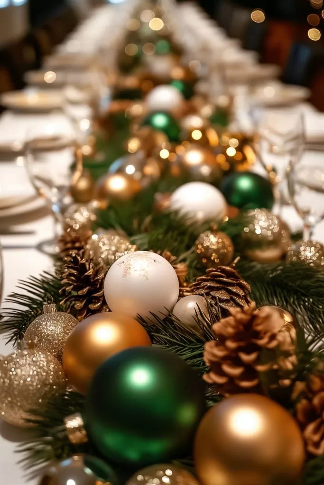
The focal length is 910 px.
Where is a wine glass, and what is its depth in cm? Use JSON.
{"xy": [53, 170], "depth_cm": 112.0}
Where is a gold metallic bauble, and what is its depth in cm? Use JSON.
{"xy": [99, 345], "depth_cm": 72.0}
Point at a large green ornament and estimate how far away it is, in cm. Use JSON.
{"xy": [143, 407], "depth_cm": 64.0}
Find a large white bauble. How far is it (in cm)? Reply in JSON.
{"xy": [141, 284], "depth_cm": 78.4}
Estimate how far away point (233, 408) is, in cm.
63.8
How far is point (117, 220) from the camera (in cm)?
102.9
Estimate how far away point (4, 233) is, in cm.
113.6
